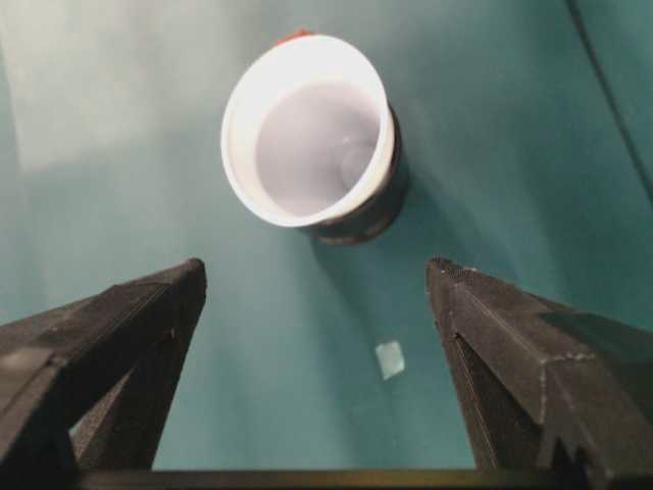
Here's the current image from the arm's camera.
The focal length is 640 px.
The depth at the cup is thirty-two centimetres.
Width-wise, the cup comes in at eight centimetres.
